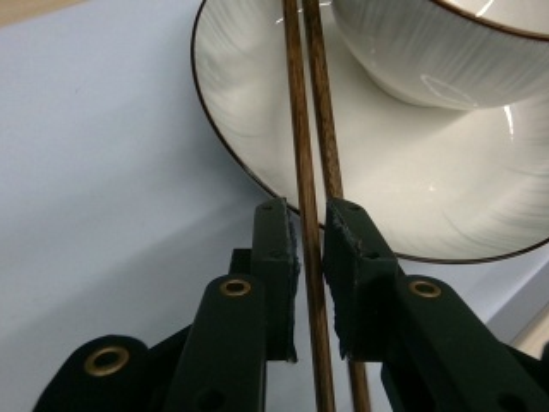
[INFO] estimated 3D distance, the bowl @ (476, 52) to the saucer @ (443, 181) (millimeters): 62
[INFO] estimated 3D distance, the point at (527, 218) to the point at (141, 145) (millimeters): 162
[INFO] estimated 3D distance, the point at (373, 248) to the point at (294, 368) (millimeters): 74
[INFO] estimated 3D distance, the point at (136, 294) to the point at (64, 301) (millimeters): 25
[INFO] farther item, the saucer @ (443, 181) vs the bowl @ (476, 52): saucer
